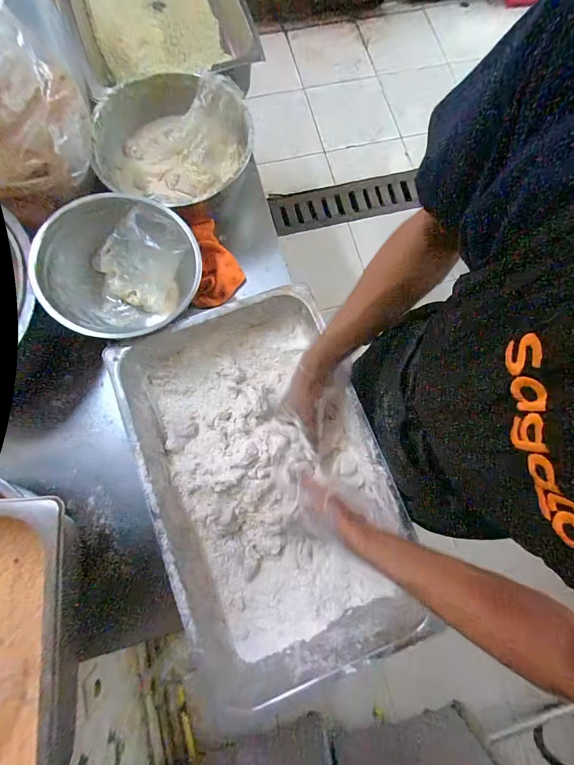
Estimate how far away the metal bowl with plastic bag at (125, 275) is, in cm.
54.6
